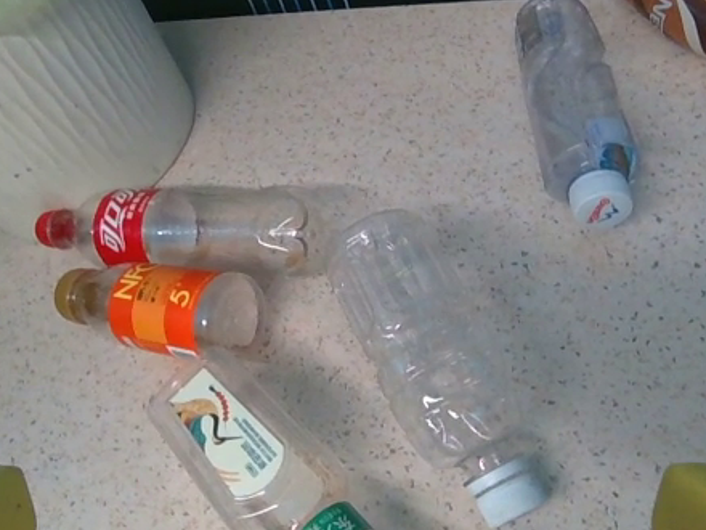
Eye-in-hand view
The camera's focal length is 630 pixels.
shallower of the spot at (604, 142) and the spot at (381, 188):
the spot at (604, 142)
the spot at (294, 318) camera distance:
41.0 centimeters
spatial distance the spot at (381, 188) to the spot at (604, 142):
15.5 centimeters
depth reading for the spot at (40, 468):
40.3 centimeters
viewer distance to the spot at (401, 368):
30.3 centimeters
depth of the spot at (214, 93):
58.7 centimeters
